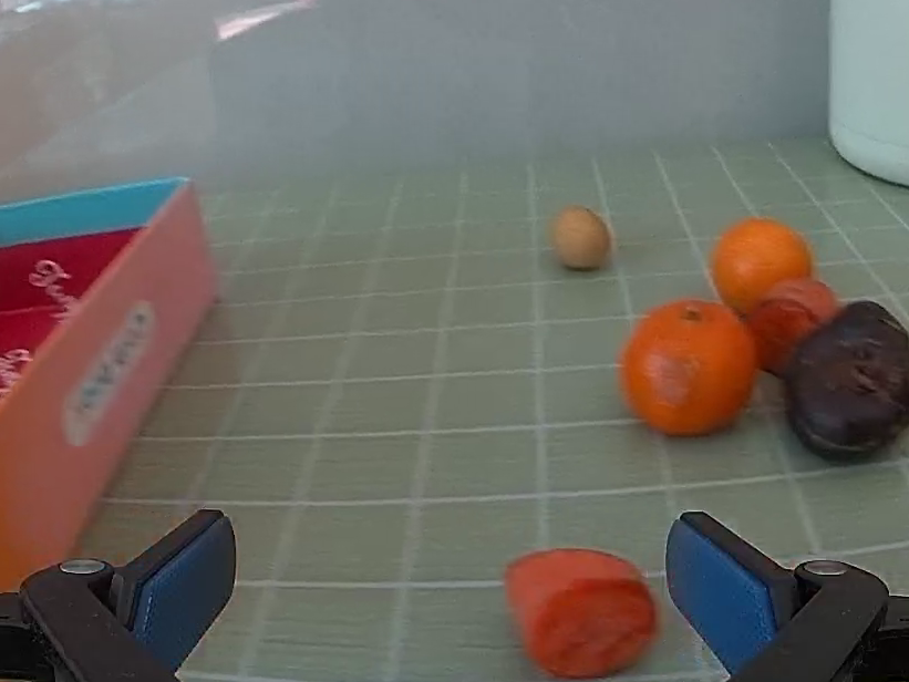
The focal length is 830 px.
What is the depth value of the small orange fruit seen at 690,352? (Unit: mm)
233 millimeters
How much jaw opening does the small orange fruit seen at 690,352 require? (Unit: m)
0.042 meters
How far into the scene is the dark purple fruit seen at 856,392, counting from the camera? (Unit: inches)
8.7 inches
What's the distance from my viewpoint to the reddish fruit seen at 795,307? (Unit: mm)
255 millimeters
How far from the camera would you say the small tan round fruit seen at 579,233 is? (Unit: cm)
34.5 centimeters
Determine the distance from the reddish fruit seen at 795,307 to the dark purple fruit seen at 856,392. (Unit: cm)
4.3 centimeters
